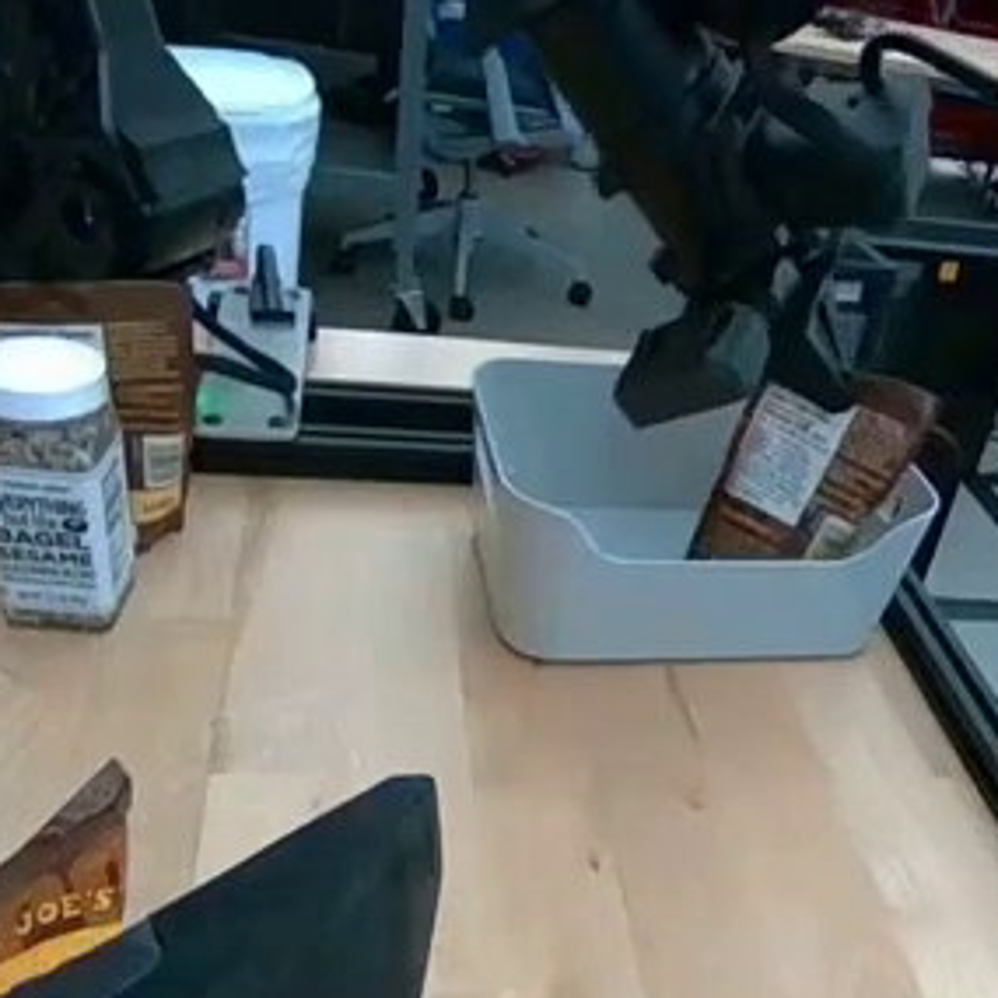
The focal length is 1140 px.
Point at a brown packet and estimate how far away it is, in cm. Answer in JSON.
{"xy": [36, 915], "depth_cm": 23.1}
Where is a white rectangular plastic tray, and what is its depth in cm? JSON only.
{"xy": [597, 484], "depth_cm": 58.4}
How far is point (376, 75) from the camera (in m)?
2.741
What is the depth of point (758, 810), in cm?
43.9
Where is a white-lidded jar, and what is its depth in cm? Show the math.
Location: (43, 428)
Opposite edges: (33, 338), (69, 626)
Size in the image = sqrt((69 - 33)**2 + (626 - 338)**2) = 290 px
Physical size ~ 11.0 cm
Depth = focal length * physical size / size in the image = 1140 * 11.0 / 290 = 43.2 cm
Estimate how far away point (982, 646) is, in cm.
211.1
